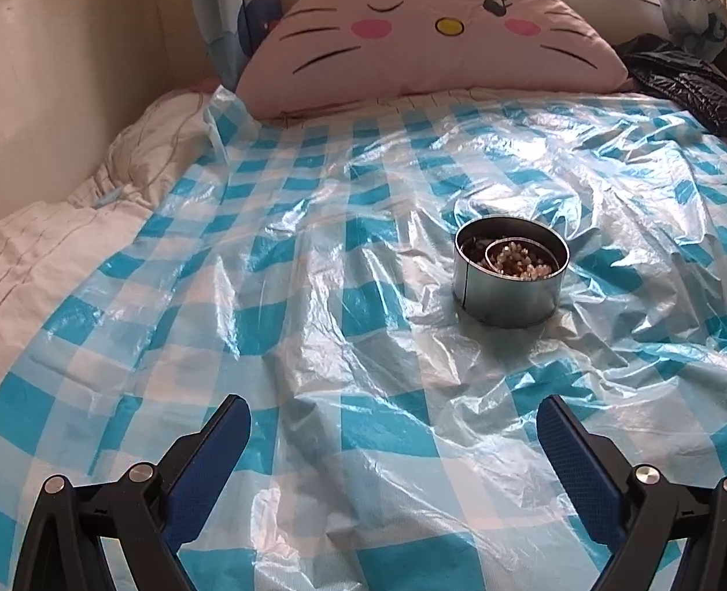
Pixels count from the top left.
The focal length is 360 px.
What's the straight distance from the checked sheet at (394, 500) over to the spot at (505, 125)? about 68.6 cm
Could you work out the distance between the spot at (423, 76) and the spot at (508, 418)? about 85.1 cm
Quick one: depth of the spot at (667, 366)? about 17.9 cm
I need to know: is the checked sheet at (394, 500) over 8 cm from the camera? yes
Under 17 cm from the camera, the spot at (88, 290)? no
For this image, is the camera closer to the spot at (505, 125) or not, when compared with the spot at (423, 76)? yes
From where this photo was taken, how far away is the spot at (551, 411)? about 9.5 cm
